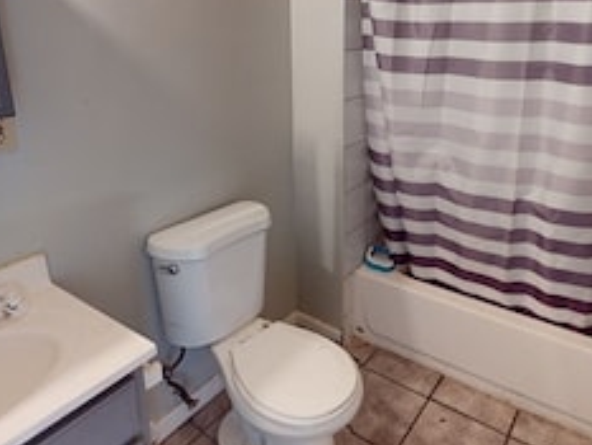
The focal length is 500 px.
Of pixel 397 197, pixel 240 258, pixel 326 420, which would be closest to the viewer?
pixel 326 420

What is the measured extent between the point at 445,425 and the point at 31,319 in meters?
1.32

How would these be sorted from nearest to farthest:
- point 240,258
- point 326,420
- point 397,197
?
point 326,420 < point 240,258 < point 397,197

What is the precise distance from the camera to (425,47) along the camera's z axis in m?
1.58

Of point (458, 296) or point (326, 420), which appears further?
point (458, 296)

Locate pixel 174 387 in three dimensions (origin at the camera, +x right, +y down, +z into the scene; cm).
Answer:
(-38, 51, 178)

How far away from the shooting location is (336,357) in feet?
4.95

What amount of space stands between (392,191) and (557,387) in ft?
2.78

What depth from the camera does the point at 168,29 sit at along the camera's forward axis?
136cm

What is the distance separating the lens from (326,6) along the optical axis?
1.62m

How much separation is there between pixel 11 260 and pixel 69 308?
0.19 metres

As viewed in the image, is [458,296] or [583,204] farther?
[458,296]

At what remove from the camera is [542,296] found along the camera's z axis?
5.58 ft

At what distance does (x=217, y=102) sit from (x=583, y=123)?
112 centimetres

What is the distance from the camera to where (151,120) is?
141cm

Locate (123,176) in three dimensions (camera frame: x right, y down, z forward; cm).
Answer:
(-46, -14, 140)

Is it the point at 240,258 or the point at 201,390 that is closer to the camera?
the point at 240,258

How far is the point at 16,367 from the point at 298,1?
53.0 inches

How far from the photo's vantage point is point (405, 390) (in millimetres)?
1920

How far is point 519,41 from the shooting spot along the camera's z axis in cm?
141

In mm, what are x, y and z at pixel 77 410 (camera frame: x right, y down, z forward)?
(-372, 312, 981)

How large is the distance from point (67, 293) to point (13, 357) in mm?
184

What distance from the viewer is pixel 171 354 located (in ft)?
5.67
